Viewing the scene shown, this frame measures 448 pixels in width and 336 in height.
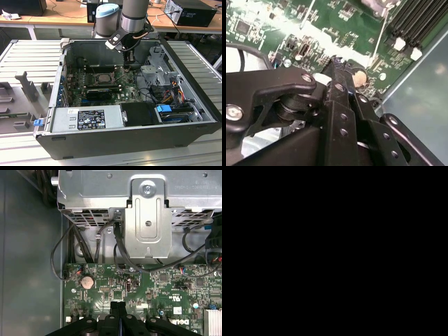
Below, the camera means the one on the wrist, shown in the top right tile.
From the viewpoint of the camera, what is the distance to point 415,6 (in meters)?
0.20

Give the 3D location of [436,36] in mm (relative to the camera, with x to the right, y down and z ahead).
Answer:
(95, -45, 215)

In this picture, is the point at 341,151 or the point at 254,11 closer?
the point at 341,151

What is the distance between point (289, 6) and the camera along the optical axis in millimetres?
190

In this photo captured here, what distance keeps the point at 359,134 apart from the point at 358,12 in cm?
12.8

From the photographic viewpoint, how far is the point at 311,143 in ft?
0.25

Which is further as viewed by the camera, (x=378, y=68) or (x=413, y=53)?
(x=378, y=68)

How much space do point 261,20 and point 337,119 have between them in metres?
0.15

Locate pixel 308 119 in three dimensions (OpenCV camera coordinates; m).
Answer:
(-0.015, 0.019, 0.110)

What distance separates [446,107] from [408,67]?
0.07m

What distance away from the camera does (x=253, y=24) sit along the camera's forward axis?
19.7 cm

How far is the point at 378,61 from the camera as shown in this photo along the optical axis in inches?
8.94

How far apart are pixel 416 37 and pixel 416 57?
0.02m

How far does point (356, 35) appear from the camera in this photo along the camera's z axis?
21.0 centimetres

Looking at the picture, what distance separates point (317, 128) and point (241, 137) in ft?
0.10

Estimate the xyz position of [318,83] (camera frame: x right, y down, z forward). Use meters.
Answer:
(-0.011, 0.000, 0.130)

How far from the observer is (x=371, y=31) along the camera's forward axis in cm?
20.9

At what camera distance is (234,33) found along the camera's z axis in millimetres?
199

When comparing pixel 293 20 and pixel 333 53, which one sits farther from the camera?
pixel 333 53

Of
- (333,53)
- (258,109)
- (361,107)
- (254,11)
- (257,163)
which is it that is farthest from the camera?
(333,53)

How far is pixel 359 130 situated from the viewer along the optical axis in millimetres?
107

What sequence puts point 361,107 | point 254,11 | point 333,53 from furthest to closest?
point 333,53 > point 254,11 > point 361,107

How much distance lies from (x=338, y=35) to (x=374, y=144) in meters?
0.14
